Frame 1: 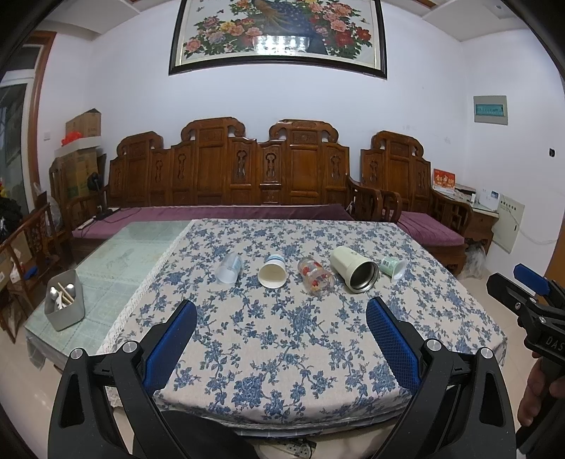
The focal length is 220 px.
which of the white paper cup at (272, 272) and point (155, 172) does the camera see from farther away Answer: point (155, 172)
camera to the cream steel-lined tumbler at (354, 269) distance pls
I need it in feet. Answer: 1.6
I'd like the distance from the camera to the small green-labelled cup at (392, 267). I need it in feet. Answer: 1.8
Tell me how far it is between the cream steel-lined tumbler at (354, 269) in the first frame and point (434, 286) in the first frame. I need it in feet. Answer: 1.0
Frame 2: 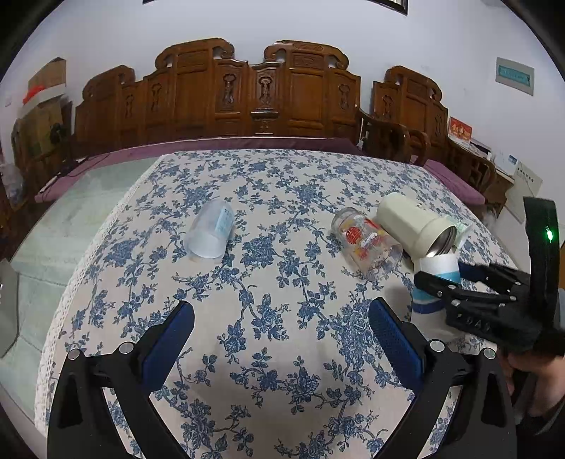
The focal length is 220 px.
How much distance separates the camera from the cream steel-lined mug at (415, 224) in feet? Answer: 0.9
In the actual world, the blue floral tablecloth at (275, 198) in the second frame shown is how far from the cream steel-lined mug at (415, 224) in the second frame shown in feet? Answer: 0.9
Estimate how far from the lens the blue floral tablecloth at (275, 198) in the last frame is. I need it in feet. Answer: 1.4
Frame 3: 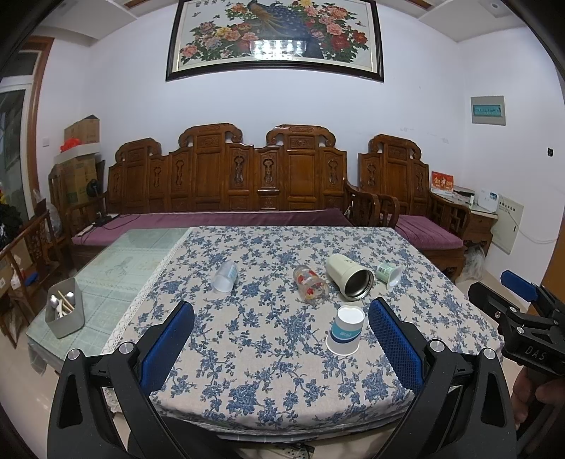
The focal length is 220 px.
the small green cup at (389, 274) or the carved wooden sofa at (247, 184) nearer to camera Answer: small green cup
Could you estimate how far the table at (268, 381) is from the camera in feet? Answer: 1.0
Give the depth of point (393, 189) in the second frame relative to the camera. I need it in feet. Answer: 1.7
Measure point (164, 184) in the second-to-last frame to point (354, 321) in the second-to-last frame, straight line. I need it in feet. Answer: 1.6
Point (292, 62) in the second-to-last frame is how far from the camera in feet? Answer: 3.2
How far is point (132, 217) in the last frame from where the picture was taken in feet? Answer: 4.8
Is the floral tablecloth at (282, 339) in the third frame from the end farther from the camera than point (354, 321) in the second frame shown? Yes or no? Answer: yes
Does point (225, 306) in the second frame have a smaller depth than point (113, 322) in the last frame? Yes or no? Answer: yes
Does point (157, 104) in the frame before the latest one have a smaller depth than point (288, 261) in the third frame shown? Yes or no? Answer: no
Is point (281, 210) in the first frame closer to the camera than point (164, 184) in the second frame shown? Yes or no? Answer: no
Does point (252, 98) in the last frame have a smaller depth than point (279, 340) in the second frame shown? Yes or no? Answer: no
